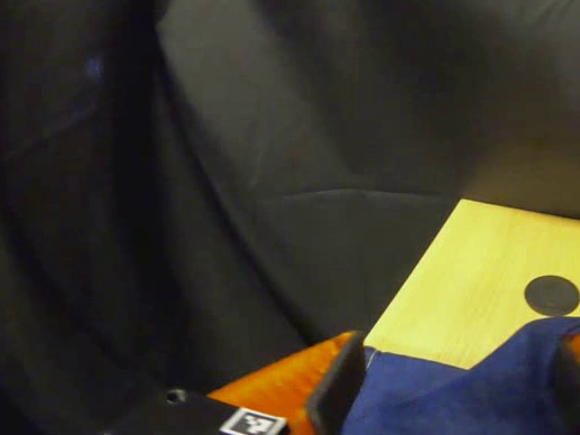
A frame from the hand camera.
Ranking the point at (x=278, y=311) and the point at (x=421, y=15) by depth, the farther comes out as the point at (x=278, y=311).
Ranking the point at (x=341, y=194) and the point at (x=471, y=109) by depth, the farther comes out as the point at (x=341, y=194).
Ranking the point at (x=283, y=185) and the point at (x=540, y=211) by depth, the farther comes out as the point at (x=283, y=185).
